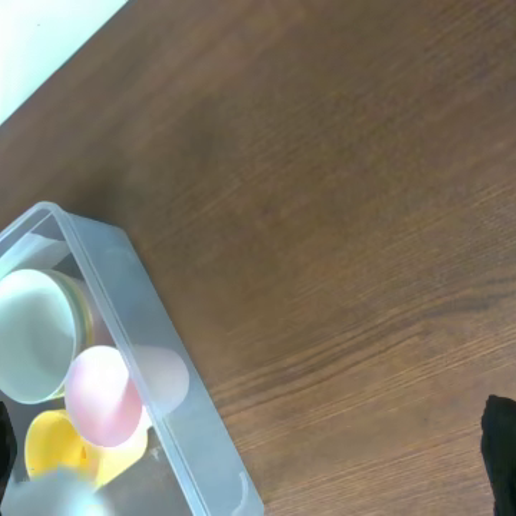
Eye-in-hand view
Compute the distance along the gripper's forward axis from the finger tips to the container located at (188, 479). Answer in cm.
Approx. 15.2 cm.
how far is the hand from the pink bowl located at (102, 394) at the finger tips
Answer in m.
Approx. 0.282 m.
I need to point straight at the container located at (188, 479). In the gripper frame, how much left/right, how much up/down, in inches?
1.3 in to the left, 7.8 in down.
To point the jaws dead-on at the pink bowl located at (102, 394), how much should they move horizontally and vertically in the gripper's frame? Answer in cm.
10.2 cm to the left, 16.8 cm down.
